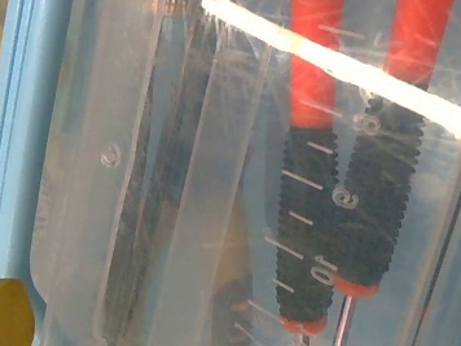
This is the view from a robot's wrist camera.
What lateral correction lines the TCP up with the darker blue handle at pixel (21, 121)? I'd say 63 mm to the left.
Say the depth of the darker blue handle at pixel (21, 121). Maybe 122 mm.
